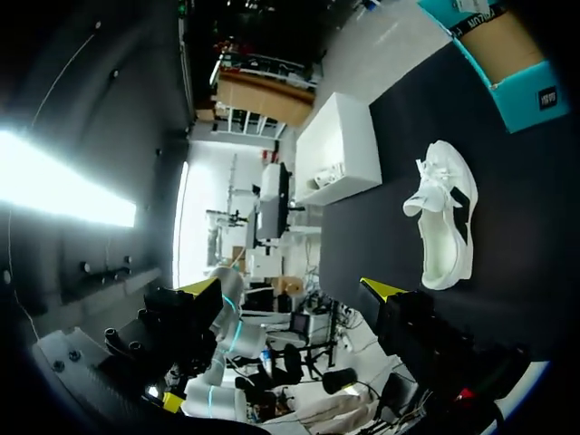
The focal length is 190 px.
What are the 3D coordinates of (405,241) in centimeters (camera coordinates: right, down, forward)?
(29.1, 7.1, 42.6)

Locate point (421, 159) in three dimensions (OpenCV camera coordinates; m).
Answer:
(0.323, -0.136, 0.382)

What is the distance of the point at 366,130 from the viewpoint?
535mm

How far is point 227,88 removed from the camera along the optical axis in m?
2.730

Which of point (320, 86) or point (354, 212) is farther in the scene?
point (320, 86)

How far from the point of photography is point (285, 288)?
9.176ft

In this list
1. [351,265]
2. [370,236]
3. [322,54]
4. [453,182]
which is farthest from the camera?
[322,54]

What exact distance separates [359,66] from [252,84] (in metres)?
1.845

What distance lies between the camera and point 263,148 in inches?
194.08

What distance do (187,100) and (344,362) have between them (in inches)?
231.25

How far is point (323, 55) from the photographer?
8.667 feet

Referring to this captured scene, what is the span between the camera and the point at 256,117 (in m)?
4.331

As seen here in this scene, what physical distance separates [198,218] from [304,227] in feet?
11.345

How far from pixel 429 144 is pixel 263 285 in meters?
4.469

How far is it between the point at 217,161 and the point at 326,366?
16.095 ft

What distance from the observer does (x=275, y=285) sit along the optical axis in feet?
12.755

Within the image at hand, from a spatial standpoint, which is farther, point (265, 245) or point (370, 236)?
point (265, 245)

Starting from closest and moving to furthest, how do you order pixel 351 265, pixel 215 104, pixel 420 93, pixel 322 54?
pixel 420 93 < pixel 351 265 < pixel 322 54 < pixel 215 104

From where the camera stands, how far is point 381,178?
525mm

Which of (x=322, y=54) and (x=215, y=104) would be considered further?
(x=215, y=104)

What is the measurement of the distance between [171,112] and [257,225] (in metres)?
3.694

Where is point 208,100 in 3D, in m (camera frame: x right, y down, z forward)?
(-2.090, -2.876, 3.913)

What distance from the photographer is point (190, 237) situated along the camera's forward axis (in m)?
4.218
